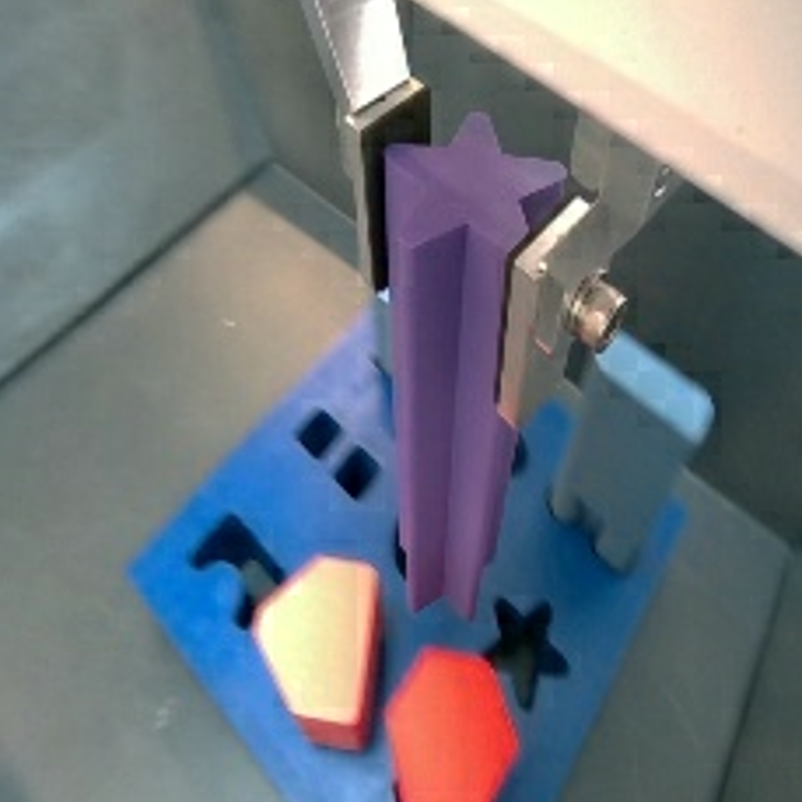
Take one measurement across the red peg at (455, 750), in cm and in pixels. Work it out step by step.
Physical size ~ 3.9 cm
Edge pixels: (394, 760), (518, 741)
Size in pixels = sqrt((518 - 394)**2 + (760 - 741)**2) = 125 px
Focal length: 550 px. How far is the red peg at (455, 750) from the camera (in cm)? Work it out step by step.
Distance from the camera = focal length * physical size / size in pixels = 550 * 3.9 / 125 = 17.2 cm
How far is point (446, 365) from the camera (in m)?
0.142
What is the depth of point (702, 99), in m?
0.067
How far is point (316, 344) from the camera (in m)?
0.436
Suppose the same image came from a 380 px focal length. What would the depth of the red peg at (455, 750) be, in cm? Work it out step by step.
Distance from the camera = focal length * physical size / size in pixels = 380 * 3.9 / 125 = 11.9 cm
